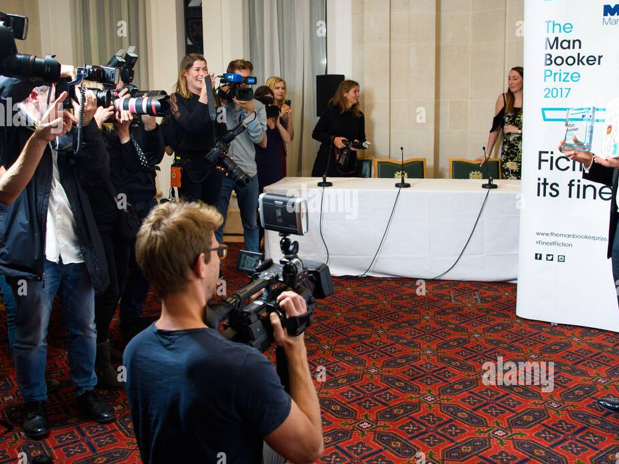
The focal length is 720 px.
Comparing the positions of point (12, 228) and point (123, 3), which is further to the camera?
point (123, 3)

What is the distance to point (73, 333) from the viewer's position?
3.14 metres

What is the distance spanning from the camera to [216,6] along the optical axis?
7.54 meters

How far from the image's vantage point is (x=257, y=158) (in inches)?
224

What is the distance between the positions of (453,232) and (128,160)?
101 inches

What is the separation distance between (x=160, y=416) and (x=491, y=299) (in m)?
3.69

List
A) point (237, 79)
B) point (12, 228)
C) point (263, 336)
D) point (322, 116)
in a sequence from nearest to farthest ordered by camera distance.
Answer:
point (263, 336)
point (12, 228)
point (237, 79)
point (322, 116)

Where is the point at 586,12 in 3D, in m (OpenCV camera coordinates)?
(1.52, -1.20, 3.90)

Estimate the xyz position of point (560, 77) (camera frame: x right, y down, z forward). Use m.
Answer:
(1.41, -0.87, 4.01)

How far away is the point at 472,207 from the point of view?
16.8ft

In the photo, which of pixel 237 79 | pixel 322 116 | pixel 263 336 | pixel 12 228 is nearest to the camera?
pixel 263 336

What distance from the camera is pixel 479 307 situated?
4707 millimetres

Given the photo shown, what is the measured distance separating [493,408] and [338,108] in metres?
3.97

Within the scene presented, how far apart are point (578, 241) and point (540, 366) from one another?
85 cm

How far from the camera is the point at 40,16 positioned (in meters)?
7.62

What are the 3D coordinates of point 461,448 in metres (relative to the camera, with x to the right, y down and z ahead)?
(0.61, 0.87, 2.86)

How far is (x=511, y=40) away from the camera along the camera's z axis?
6829 millimetres

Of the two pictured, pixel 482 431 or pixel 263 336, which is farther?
pixel 482 431

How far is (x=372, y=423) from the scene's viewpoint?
10.2 feet

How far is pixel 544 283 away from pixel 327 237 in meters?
1.74

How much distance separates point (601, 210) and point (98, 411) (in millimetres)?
2843

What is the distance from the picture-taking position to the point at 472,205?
5.12m
